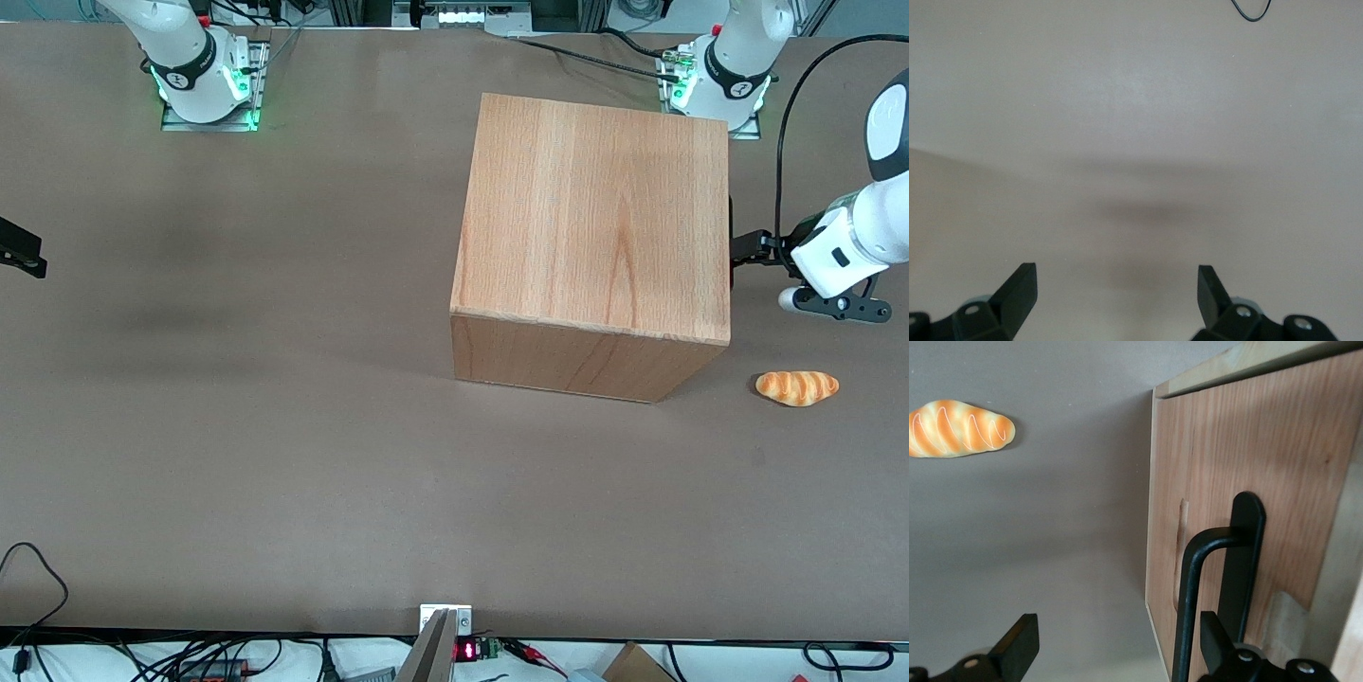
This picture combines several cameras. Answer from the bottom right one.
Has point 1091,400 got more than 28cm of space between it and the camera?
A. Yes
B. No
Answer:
A
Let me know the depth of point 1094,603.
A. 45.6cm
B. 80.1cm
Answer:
A
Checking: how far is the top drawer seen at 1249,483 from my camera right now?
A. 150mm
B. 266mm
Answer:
A
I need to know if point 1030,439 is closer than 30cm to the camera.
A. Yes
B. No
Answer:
B
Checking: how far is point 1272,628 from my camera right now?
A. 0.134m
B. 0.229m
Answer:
A
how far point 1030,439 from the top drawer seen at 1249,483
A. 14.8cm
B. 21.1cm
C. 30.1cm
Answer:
C
